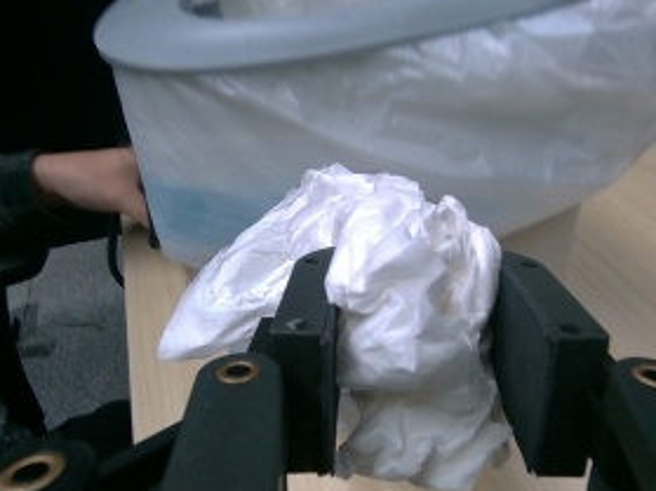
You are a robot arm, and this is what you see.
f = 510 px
The surface at column 156, row 405 and the surface at column 577, row 261 sit about 33 centimetres from each other.
Looking at the surface at column 1, row 146 and the surface at column 438, row 74, the one further back is the surface at column 1, row 146.
Of the bin near column 407, row 111 and the surface at column 643, row 236, the one in front from the camera's view is the bin near column 407, row 111.
From the look of it, the surface at column 351, row 257 is 9 centimetres from the camera.
From the look of it, the surface at column 156, row 405 is 36 centimetres from the camera.
